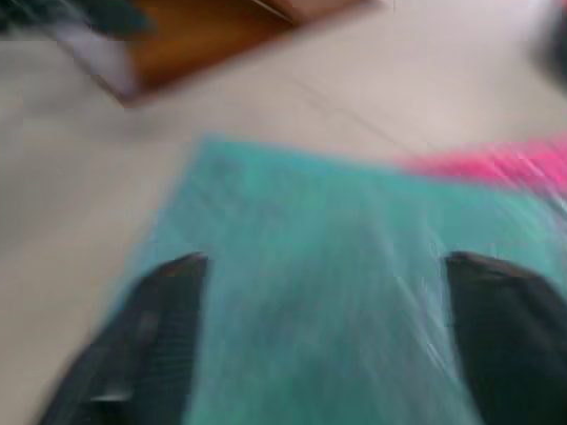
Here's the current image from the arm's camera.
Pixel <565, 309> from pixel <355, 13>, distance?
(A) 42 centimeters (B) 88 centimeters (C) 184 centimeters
(A)

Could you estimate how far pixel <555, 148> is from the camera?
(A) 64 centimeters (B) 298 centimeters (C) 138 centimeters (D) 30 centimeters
(D)

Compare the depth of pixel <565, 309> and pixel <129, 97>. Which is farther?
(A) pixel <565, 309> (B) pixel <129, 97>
(B)

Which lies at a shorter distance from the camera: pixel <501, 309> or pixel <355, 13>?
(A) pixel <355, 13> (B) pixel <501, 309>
(B)

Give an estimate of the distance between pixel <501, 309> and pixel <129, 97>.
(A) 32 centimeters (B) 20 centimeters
(A)

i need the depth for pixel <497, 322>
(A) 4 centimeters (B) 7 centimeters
(B)

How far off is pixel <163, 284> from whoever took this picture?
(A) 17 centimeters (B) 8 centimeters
(B)

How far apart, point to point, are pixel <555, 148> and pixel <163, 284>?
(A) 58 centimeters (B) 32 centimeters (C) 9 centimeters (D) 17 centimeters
(B)

